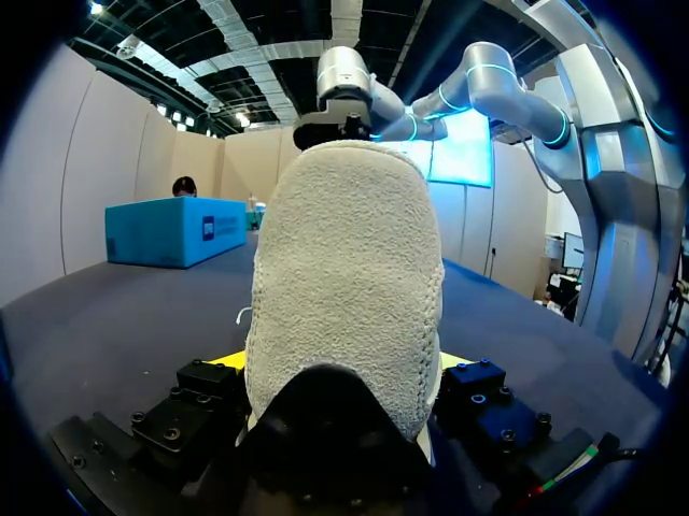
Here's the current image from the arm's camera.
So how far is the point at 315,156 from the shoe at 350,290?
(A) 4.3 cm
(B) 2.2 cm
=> (A) 4.3 cm
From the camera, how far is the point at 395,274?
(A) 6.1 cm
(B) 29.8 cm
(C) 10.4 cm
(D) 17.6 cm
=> (A) 6.1 cm
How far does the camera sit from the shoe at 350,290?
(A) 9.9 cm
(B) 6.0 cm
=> (B) 6.0 cm
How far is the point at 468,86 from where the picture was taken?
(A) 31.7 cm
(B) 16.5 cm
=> (A) 31.7 cm
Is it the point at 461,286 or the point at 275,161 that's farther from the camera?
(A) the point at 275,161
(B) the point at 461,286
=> (A) the point at 275,161
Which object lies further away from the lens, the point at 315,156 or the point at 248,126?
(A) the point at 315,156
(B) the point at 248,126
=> (B) the point at 248,126
